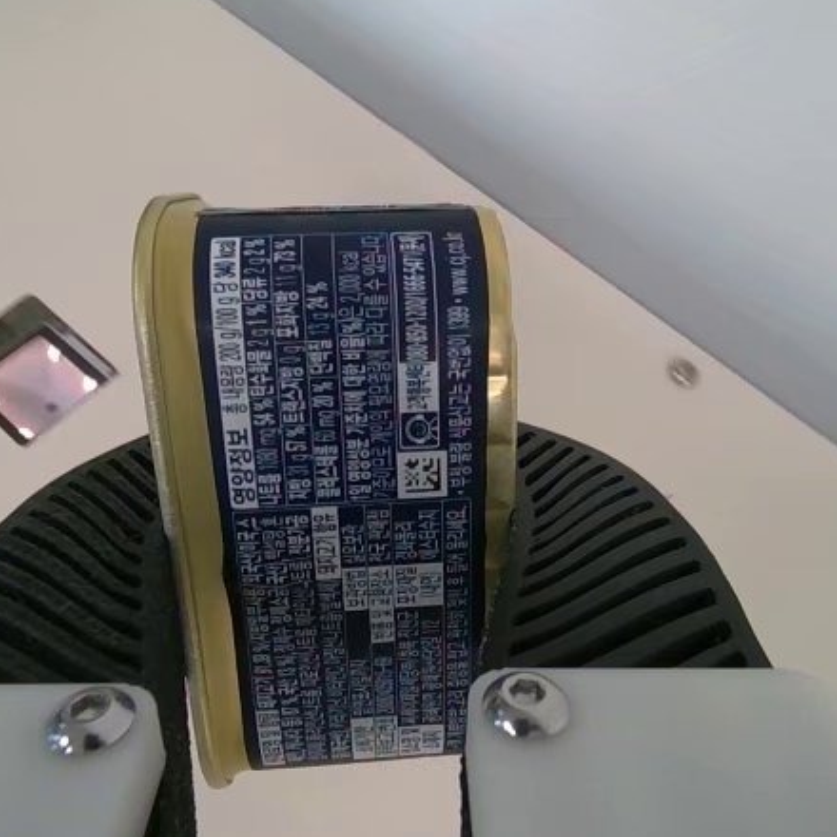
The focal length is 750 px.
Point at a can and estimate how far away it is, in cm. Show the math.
Location: (349, 495)
Edge pixels: (313, 208), (365, 759)
Size in pixels = sqrt((365 - 313)^2 + (759 - 208)^2) = 553 px
Actual size: about 7.7 cm
Distance from the camera = focal length * actual size / size in pixels = 750 * 7.7 / 553 = 10.4 cm
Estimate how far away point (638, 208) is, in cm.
39.3
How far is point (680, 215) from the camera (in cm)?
37.9
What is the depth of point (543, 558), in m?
0.091
